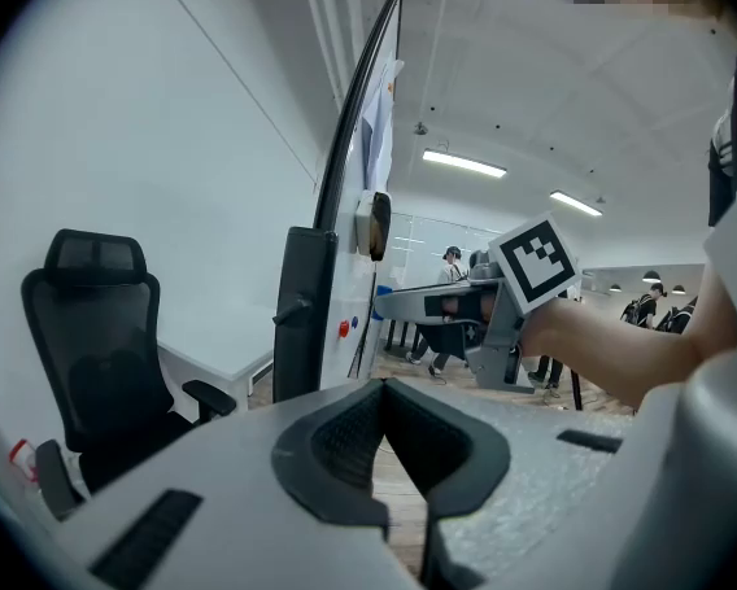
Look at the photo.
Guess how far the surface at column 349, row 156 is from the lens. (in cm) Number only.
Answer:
16
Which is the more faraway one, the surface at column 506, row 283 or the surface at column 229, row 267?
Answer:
surface at column 229, row 267
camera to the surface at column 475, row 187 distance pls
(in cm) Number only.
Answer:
307
